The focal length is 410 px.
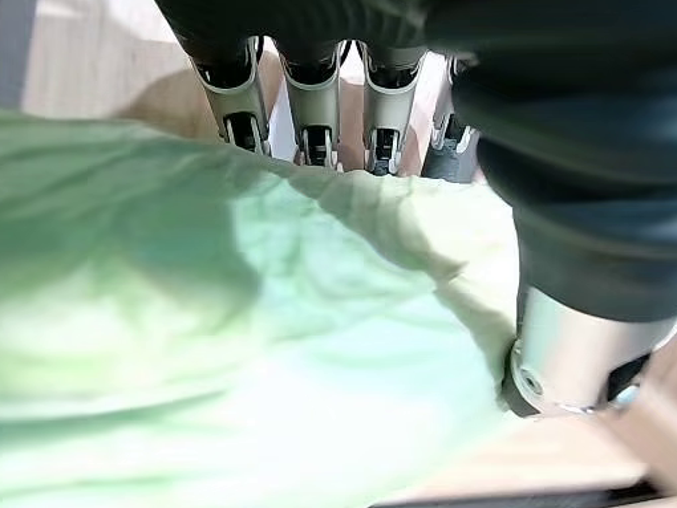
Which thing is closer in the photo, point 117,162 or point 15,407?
point 15,407

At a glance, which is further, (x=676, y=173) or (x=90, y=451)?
(x=90, y=451)

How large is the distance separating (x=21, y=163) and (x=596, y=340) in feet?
0.469

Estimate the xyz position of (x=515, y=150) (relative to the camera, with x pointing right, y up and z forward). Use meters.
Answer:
(0.026, 0.015, 0.060)

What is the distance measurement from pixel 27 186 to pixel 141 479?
79mm

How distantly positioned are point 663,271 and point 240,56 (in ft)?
0.338

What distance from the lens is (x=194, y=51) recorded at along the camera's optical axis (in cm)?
10.1

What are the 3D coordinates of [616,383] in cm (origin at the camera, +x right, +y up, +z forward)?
(5.3, -2.5, 7.8)

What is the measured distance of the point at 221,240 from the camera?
4.32 inches

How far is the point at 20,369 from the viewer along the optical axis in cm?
8.7

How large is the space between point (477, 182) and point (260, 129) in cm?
7.5

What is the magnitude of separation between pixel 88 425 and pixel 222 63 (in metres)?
0.089

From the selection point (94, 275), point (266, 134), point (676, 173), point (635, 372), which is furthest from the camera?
point (266, 134)

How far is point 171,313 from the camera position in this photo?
0.324 feet

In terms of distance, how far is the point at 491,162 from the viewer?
0.065 meters

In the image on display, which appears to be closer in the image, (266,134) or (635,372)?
(635,372)

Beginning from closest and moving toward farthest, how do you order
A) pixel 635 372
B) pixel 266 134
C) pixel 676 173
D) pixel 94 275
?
pixel 676 173 → pixel 635 372 → pixel 94 275 → pixel 266 134

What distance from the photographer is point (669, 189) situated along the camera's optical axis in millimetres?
51

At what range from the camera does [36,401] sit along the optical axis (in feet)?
0.280

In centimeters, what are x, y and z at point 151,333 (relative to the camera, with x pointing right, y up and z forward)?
(-4.2, -1.8, 9.6)

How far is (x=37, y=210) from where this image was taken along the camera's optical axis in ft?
0.349

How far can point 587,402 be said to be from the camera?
0.081 m

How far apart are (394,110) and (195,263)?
0.077 m
